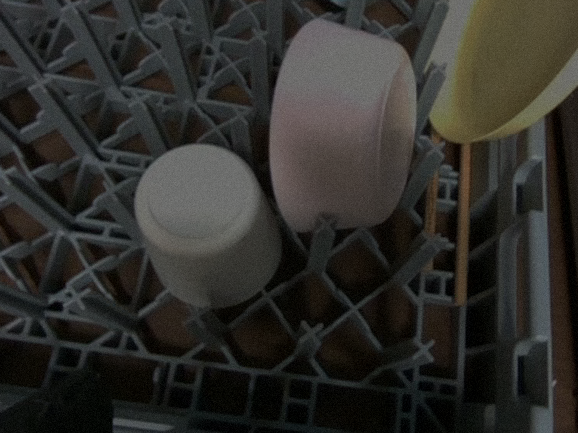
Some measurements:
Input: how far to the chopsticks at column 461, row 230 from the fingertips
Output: The distance separating the chopsticks at column 461, row 230 from the fingertips is 25.6 centimetres.
